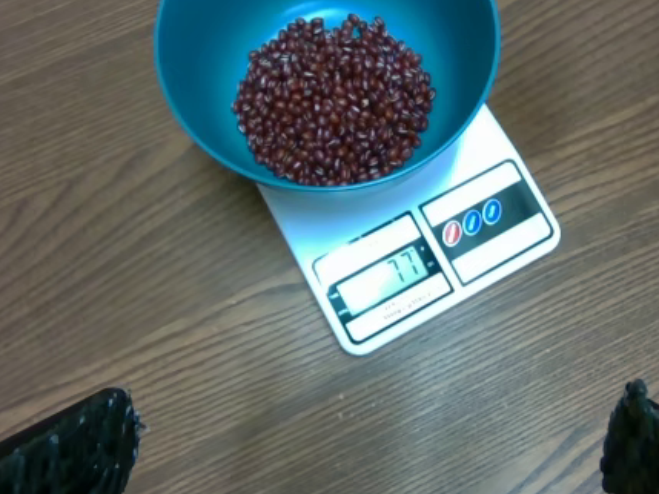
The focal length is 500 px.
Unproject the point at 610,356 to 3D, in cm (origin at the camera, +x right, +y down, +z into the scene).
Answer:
(17.3, 6.8, 29.0)

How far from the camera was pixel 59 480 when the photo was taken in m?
0.078

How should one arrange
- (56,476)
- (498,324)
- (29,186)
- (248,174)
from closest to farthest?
1. (56,476)
2. (248,174)
3. (498,324)
4. (29,186)

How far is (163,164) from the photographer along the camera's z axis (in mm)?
345

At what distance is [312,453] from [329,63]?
231mm

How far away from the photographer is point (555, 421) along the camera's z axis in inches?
11.21

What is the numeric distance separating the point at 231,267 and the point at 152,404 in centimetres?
9.3

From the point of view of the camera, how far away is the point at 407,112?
29.0 centimetres

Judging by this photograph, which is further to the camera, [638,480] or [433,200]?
[433,200]

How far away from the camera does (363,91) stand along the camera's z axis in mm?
292

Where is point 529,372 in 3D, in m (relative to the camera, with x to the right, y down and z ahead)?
(0.122, 0.076, 0.293)

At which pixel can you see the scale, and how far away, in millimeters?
(516,183), 300 millimeters

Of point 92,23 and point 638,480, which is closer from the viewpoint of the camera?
point 638,480

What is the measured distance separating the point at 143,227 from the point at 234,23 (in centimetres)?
14.0

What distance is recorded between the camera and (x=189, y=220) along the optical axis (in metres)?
0.334

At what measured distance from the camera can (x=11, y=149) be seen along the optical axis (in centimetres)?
35.8

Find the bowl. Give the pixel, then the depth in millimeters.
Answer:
(327, 26), 314 millimeters

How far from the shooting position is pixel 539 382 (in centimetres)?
29.0

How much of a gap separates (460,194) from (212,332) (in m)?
0.174
